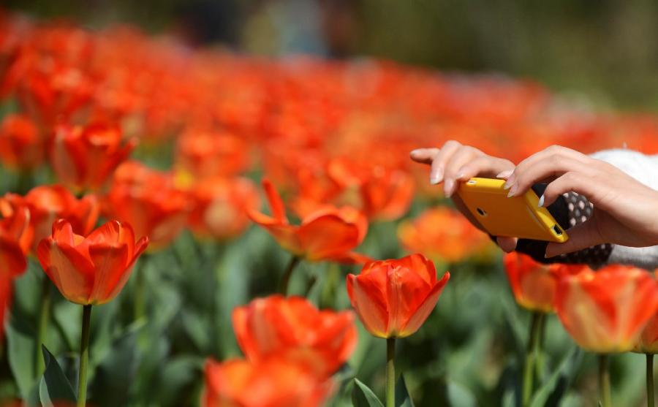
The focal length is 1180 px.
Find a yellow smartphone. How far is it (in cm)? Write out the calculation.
Location: (509, 211)
Edges: (458, 189), (568, 237)
Apparent size = √((568 - 458)² + (237 - 189)²) = 120 px
Physical size ≈ 10.3 cm
Distance from the camera = focal length × physical size / apparent size = 1180 × 10.3 / 120 = 101.3 cm
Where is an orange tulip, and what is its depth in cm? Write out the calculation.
Location: (262, 383)
Edges: (205, 382), (333, 386)
Apparent size = √((333 - 205)² + (386 - 382)²) = 128 px
Physical size ≈ 8.4 cm
Distance from the camera = focal length × physical size / apparent size = 1180 × 8.4 / 128 = 77.4 cm
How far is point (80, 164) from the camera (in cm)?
127.4
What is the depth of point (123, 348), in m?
1.159
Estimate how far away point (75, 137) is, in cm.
126.0
